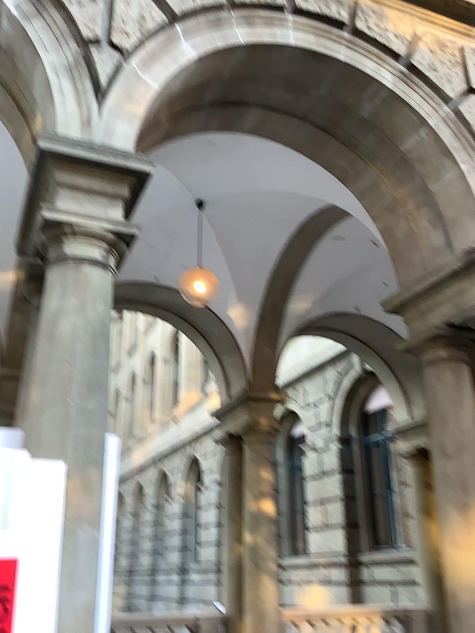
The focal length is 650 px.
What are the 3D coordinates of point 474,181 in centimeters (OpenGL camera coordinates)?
(174, 99, -475)

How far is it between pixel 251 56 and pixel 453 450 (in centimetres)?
316

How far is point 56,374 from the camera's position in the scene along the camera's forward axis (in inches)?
126

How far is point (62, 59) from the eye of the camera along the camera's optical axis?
373 centimetres

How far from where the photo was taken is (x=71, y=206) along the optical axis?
3.38m

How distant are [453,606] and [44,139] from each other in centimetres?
401

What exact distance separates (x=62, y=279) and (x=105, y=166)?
2.16 ft

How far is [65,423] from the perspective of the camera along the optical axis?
3119 millimetres

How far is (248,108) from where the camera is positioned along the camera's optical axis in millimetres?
4780

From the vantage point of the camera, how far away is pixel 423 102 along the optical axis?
4.79 metres

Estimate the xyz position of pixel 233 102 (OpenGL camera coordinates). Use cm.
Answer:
(-3, 157, -472)

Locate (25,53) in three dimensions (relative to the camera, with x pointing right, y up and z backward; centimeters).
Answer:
(-126, 157, -383)

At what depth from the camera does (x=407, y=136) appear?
4.84 m

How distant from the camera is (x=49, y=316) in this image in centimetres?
331

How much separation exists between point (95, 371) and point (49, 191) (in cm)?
102

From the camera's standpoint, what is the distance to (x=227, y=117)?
15.8 feet
